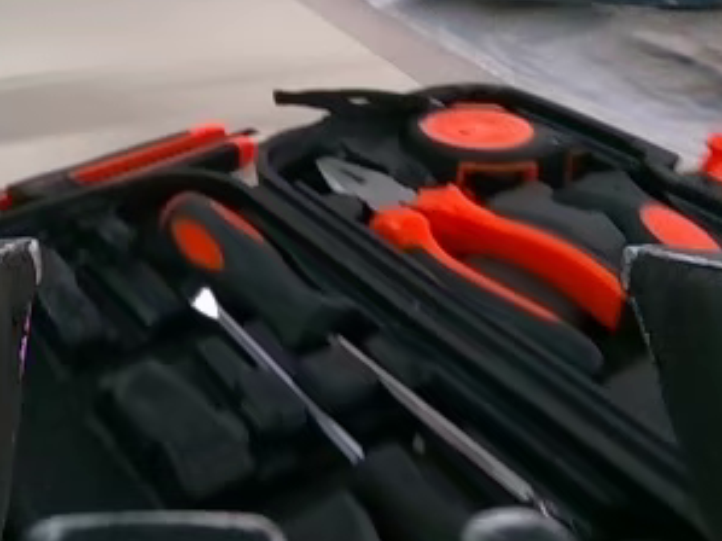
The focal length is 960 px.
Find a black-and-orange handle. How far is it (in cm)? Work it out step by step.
Pixel: (211, 235)
Endpoints: (222, 300), (269, 245)
Span in the image = sqrt((269 - 222)**2 + (300 - 245)**2) = 72 px
Real span ~ 2.5 cm
Depth = focal length * real span / span in the image = 960 * 2.5 / 72 = 33.3 cm
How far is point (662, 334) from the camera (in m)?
0.10
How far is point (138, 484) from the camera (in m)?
0.25
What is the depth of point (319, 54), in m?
0.54
